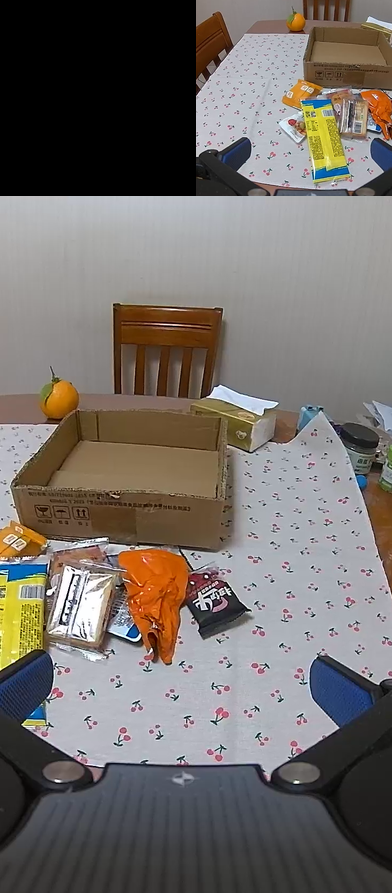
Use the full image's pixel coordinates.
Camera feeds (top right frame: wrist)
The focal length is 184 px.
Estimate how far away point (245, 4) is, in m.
1.410
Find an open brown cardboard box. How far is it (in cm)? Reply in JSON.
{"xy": [351, 76], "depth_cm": 45.2}
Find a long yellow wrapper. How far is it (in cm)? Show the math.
Position in the image: (324, 140)
Endpoints: (308, 142), (340, 136)
Apparent size = sqrt((340 - 308)^2 + (142 - 136)^2) = 33 px
Physical size ≈ 6.3 cm
Depth = focal length * physical size / apparent size = 184 * 6.3 / 33 = 35.1 cm
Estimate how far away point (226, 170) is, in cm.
7.3
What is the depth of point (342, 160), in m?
0.319
